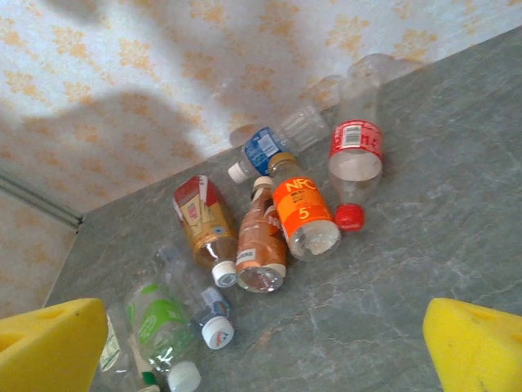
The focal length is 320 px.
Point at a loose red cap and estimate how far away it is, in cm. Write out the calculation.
Position in the image: (349, 217)
Edge pixels: (335, 217), (364, 217)
Apparent size = 364 - 335 = 29 px
Physical size ≈ 3.0 cm
Distance from the camera = focal length × physical size / apparent size = 320 × 3.0 / 29 = 33.1 cm
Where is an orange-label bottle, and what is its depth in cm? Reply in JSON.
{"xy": [303, 208], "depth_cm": 35.0}
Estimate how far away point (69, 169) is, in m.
0.698
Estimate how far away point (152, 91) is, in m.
0.527
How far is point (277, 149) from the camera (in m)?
0.450
